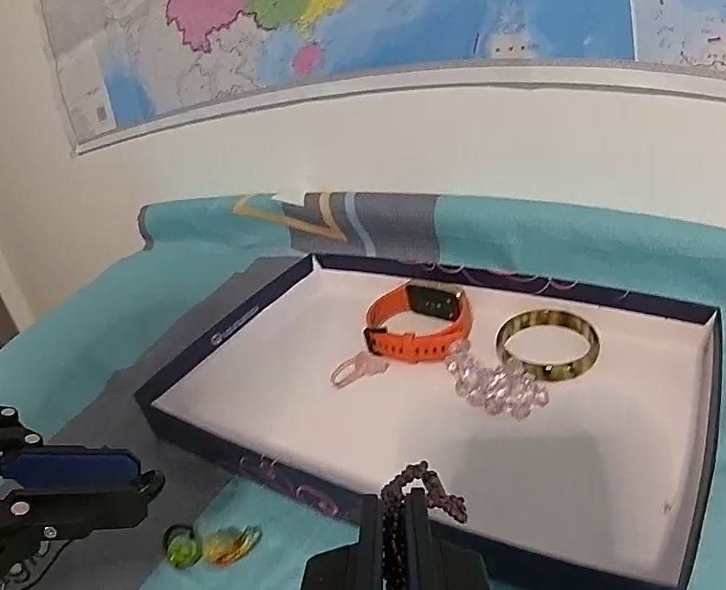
> Give me the range from the camera to the surface at x=578, y=466. Tell me briefly.
The camera sees the surface at x=578, y=466 at a depth of 8.6 inches.
> Where along the depth axis is the surface at x=711, y=480, counting from the camera? Tell me briefly.
From where the picture was taken, the surface at x=711, y=480 is about 6.3 inches away.
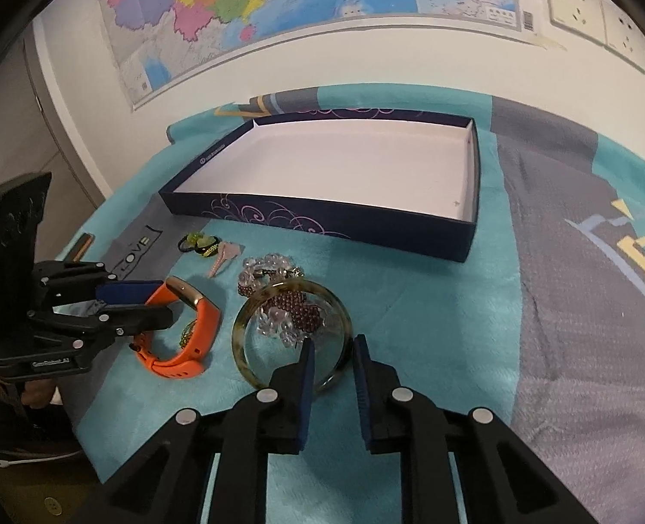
> Give me the range from the camera to the surface at x=257, y=186. Tell me briefly.
The camera sees the surface at x=257, y=186 at a depth of 9.9 inches.
> Where along the depth axis is the surface at x=304, y=99, counting from the camera? Tell me briefly.
From where the picture was taken, the surface at x=304, y=99 is about 14.5 inches away.
